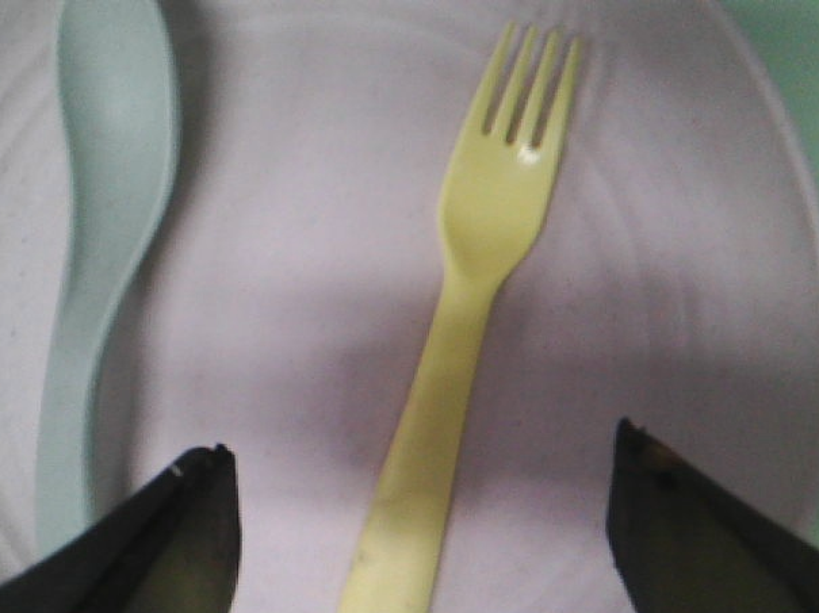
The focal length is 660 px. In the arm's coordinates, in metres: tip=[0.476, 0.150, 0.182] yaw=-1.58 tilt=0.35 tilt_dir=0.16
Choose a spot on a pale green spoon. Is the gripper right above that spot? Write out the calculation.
Pale green spoon: pixel (118, 80)
Spot straight below the gripper: (434, 436)
Offset right in the image: about -0.078 m
Offset up in the image: about 0.090 m
Image right, in the arm's axes = (cos(yaw), sin(yaw)) = (cos(-1.58), sin(-1.58)) = (-0.009, -1.000)
Image up, in the arm's axes = (-sin(yaw), cos(yaw)) = (1.000, -0.009)
Move = offset right * image right + offset up * image up = -0.078 * (-0.009, -1.000) + 0.090 * (1.000, -0.009) = (0.091, 0.077) m
Goal = tip + move = (0.476, 0.150) + (0.091, 0.077) = (0.567, 0.227) m
Length of the move = sqrt(0.091^2 + 0.077^2) = 0.119 m
Lined up (within 0.02 m)? 0.119 >= 0.02, so no
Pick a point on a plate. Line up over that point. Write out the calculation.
Plate: pixel (669, 303)
Spot straight below the gripper: (434, 436)
Offset right in the image: about 0.058 m
Offset up in the image: about 0.031 m
Image right, in the arm's axes = (cos(yaw), sin(yaw)) = (cos(-1.58), sin(-1.58)) = (-0.009, -1.000)
Image up, in the arm's axes = (-sin(yaw), cos(yaw)) = (1.000, -0.009)
Move = offset right * image right + offset up * image up = 0.058 * (-0.009, -1.000) + 0.031 * (1.000, -0.009) = (0.030, -0.058) m
Goal = tip + move = (0.476, 0.150) + (0.030, -0.058) = (0.506, 0.092) m
Length of the move = sqrt(0.030^2 + (-0.058)^2) = 0.065 m
Lined up before the move (within 0.02 m)? 0.065 >= 0.02, so no
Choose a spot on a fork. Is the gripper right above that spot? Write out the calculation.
Fork: pixel (500, 179)
Spot straight below the gripper: (434, 436)
Offset right in the image: about 0.017 m
Offset up in the image: about 0.062 m
Image right, in the arm's axes = (cos(yaw), sin(yaw)) = (cos(-1.58), sin(-1.58)) = (-0.009, -1.000)
Image up, in the arm's axes = (-sin(yaw), cos(yaw)) = (1.000, -0.009)
Move = offset right * image right + offset up * image up = 0.017 * (-0.009, -1.000) + 0.062 * (1.000, -0.009) = (0.062, -0.018) m
Goal = tip + move = (0.476, 0.150) + (0.062, -0.018) = (0.538, 0.132) m
Length of the move = sqrt(0.062^2 + (-0.018)^2) = 0.065 m
Lined up (within 0.02 m)? 0.065 >= 0.02, so no
